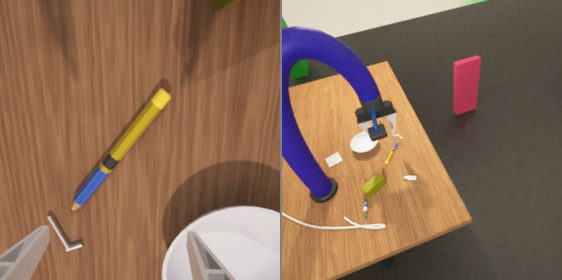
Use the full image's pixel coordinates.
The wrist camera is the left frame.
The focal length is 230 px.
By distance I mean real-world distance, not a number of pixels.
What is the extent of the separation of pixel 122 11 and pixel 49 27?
4.7 cm

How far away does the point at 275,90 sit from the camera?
0.156 m

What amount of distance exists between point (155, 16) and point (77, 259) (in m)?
0.199

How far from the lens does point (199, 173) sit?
17.5 cm

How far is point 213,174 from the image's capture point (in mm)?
175

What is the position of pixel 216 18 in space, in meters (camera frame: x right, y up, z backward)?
(0.048, 0.076, -0.144)

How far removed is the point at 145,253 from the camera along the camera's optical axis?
0.198 m

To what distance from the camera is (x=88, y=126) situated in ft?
0.549

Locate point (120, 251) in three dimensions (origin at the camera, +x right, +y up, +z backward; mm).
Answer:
(-16, -94, -198)

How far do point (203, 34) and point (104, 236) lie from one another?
0.558 feet

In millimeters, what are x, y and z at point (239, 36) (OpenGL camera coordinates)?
(64, 67, -147)

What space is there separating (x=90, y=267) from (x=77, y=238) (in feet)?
0.101

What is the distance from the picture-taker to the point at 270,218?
0.548ft

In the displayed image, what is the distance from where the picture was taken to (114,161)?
0.165m

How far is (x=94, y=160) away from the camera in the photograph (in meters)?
0.175

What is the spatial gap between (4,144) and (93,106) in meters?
0.072

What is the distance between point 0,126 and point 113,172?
0.087 meters

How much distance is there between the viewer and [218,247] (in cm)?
18.9
